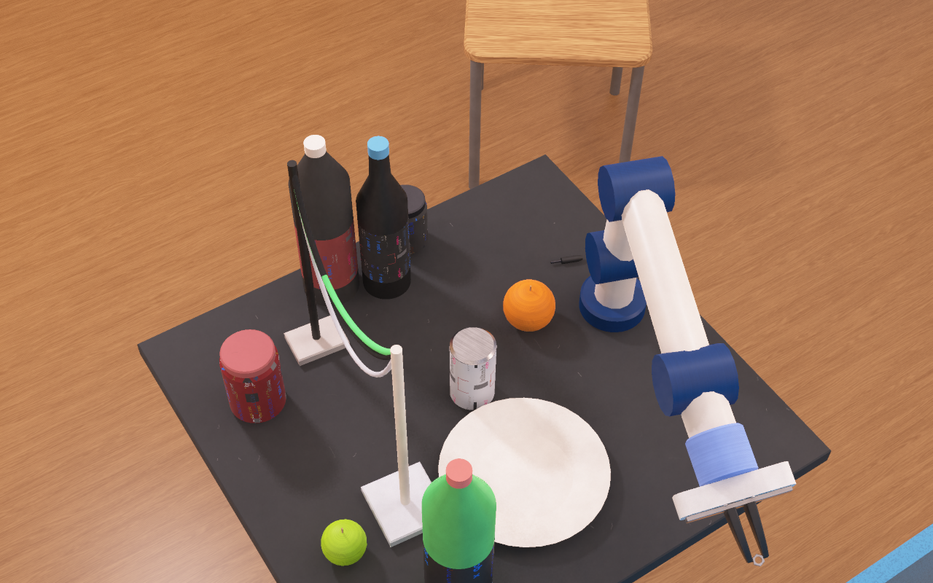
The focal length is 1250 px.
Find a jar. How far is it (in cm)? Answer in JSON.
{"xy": [252, 376], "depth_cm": 172.3}
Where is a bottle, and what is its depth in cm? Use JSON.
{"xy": [383, 227], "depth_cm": 182.7}
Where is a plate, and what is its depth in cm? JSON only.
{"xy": [533, 468], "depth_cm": 176.4}
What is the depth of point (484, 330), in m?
1.769
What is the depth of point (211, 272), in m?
3.074
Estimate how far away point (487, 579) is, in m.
1.565
